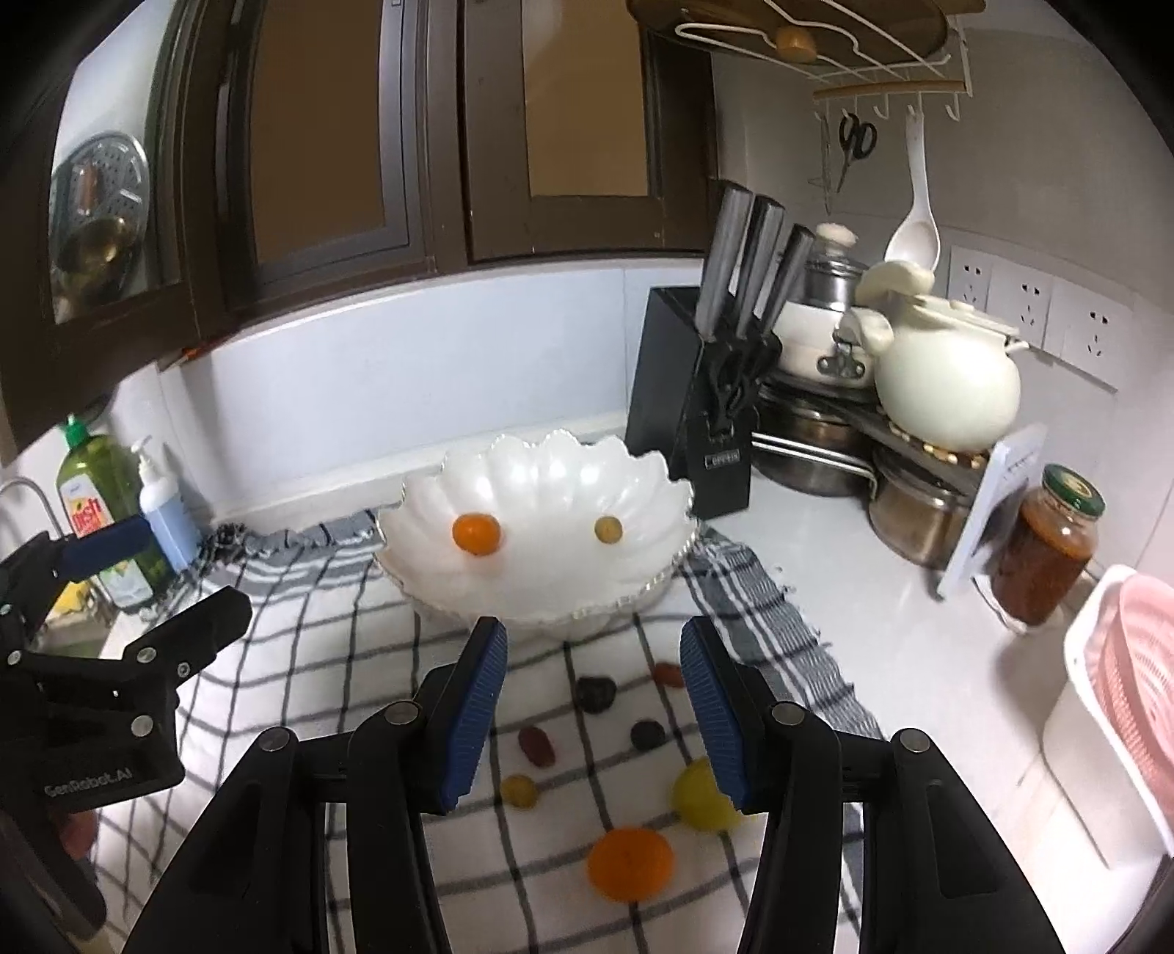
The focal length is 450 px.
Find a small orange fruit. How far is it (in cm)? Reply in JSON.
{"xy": [478, 533], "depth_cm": 40.8}
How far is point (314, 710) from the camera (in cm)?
27.8
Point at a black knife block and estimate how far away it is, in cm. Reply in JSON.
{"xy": [694, 418], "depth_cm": 42.1}
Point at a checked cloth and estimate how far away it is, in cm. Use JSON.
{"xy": [322, 646], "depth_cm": 33.3}
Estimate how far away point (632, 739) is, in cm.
26.5
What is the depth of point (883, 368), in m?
0.35
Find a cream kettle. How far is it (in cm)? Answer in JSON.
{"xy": [946, 386], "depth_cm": 28.4}
